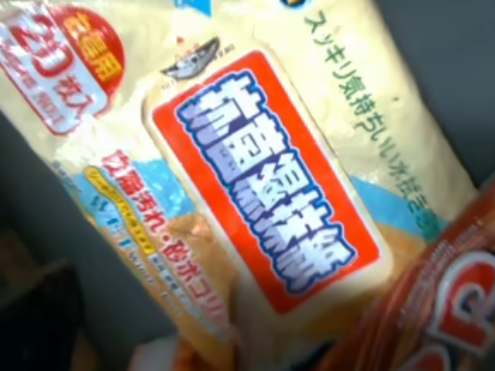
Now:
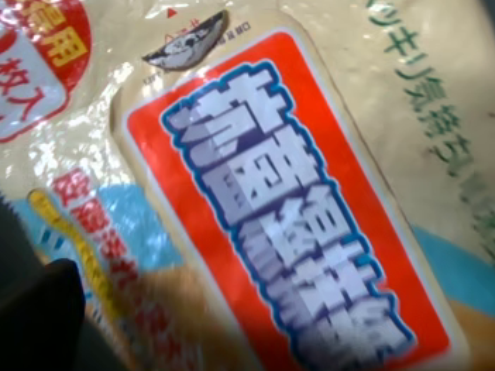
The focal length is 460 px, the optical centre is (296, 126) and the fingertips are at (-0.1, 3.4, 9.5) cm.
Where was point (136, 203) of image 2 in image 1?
[161, 171]
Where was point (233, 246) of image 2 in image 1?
[229, 197]
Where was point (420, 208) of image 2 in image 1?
[354, 163]
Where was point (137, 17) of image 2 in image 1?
[156, 44]
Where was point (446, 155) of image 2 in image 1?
[369, 127]
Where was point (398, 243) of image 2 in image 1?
[341, 188]
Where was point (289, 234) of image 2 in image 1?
[268, 188]
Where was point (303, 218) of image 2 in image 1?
[276, 176]
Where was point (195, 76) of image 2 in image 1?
[197, 82]
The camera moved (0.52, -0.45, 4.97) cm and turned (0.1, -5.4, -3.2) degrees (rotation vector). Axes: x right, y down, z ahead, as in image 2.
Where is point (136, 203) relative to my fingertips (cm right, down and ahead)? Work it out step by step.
In image 1: (161, 171)
Lens distortion: small
Without the rotation = (161, 171) rotated by (-0.1, 5.4, 3.2) degrees = (205, 165)
Disparity in x = 205 - 136 = 69 px
Pixels from centre = 205 - 296 = -91 px
Depth = (focal length * move right - pixels from centre * move ahead) / disparity = (460 * 0.52 - (-91) * 4.97) / 69 = (239.2 - (-452.27)) / 69 = 691.47 / 69 = 10.0 cm
Right of the camera = (x - centre x) * depth / focal length = (136 - 296) * 10.0 / 460 = -3.5 cm
Down from the camera = (y - centre y) * depth / focal length = (203 - 126) * 10.0 / 460 = 1.7 cm
Offset = (right, down, depth) - fingertips = (-3.5, 1.7, 10.0) - (-0.1, 3.4, 9.5) = (-3.4, -1.7, 0.5) cm
Between the fingers? maybe
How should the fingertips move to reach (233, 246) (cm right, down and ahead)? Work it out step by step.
In image 1: (229, 197)
Lens distortion: small
Without the rotation = (229, 197) rotated by (-0.1, 5.4, 3.2) degrees = (269, 195)
Disparity in y = 195 - 246 = -51 px
Pixels from centre = 195 - 126 = 69 px
Depth = (focal length * move down - pixels from centre * move ahead) / disparity = (460 * (-0.45) - 69 * 4.97) / (-51) = (-207 - 342.93) / (-51) = -549.93 / (-51) = 10.8 cm
Right of the camera = (x - centre x) * depth / focal length = (233 - 296) * 10.8 / 460 = -1.5 cm
Down from the camera = (y - centre y) * depth / focal length = (246 - 126) * 10.8 / 460 = 2.8 cm
Offset = (right, down, depth) - fingertips = (-1.5, 2.8, 10.8) - (-0.1, 3.4, 9.5) = (-1.4, -0.6, 1.3) cm
Between the fingers? maybe
